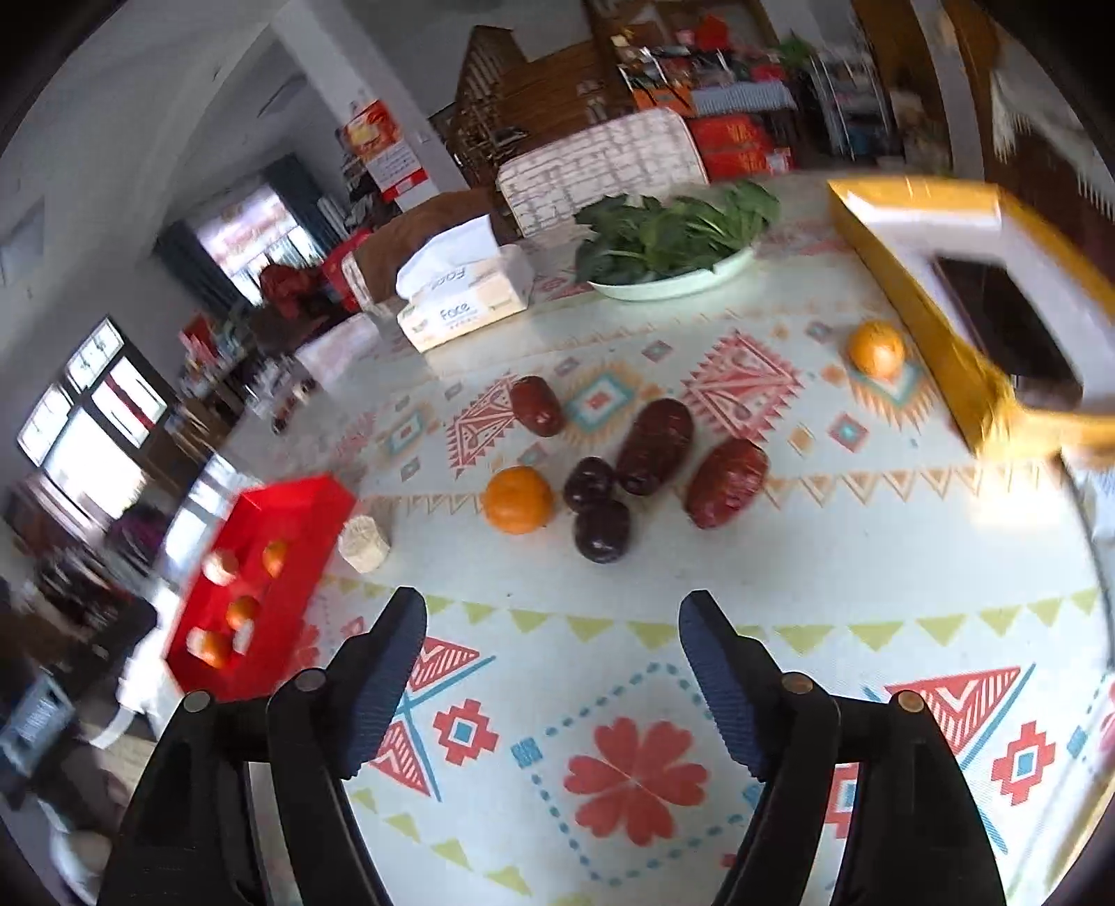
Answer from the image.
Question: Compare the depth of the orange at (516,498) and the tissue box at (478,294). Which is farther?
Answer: the tissue box

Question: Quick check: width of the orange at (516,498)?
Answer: approx. 3.5 cm

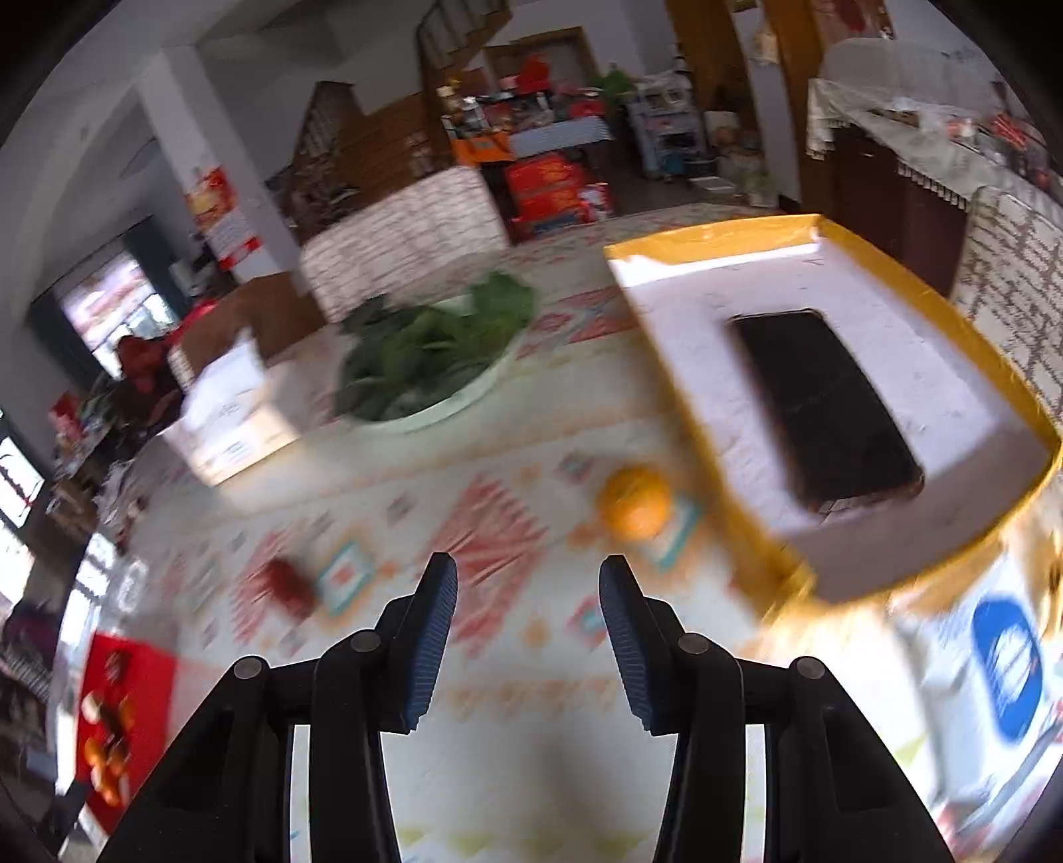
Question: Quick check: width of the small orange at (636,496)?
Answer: approx. 3.3 cm

